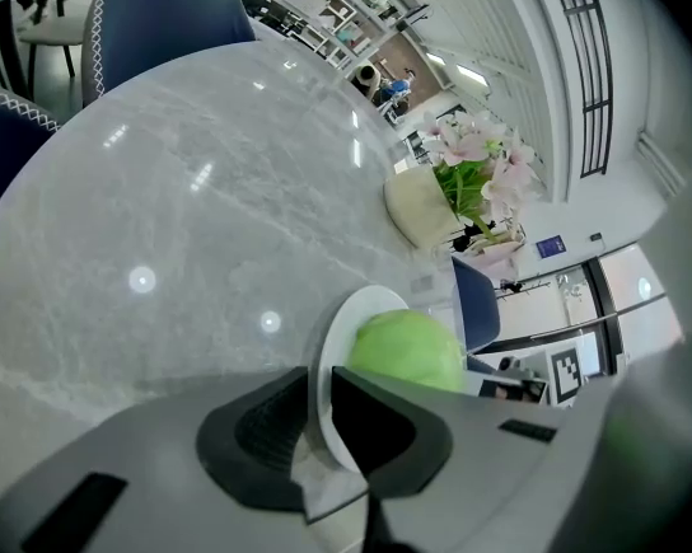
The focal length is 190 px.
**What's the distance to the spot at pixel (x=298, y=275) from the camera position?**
12.3 cm

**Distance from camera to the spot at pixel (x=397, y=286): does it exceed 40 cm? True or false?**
False

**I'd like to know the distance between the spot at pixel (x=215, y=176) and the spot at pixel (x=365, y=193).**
17.9 cm

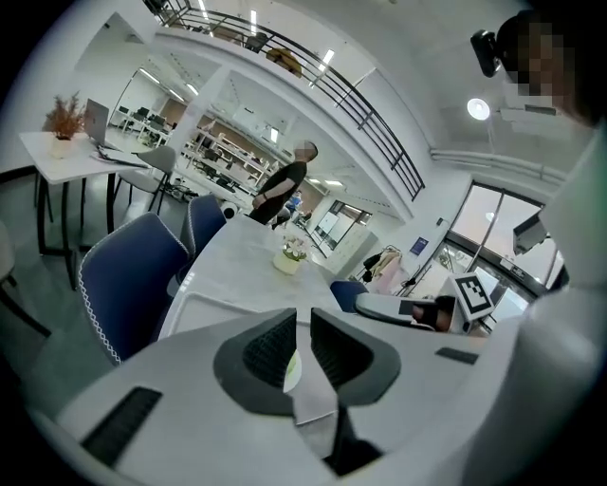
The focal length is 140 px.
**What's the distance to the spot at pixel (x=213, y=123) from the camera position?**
188.2 cm

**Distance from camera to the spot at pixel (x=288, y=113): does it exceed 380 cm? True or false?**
False

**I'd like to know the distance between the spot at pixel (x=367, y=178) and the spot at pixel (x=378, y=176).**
27.3 cm

